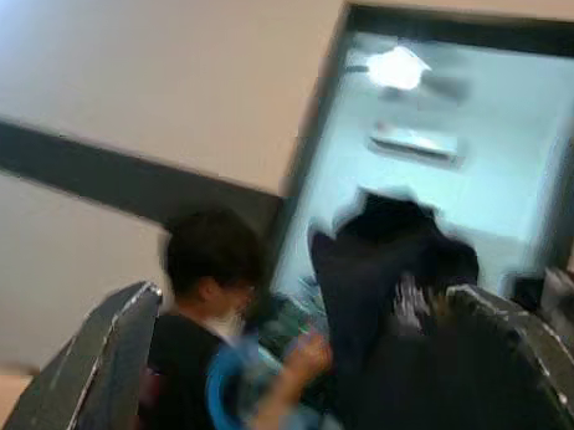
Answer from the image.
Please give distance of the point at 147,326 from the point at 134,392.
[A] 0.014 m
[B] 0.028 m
[A]

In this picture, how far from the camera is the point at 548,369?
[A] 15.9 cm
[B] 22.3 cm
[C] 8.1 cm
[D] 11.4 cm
[C]

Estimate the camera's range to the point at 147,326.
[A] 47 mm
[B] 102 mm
[B]

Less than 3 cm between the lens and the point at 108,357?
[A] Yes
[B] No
[B]

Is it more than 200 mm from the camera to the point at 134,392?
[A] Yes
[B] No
[B]

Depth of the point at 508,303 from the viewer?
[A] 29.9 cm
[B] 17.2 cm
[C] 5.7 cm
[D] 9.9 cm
[D]

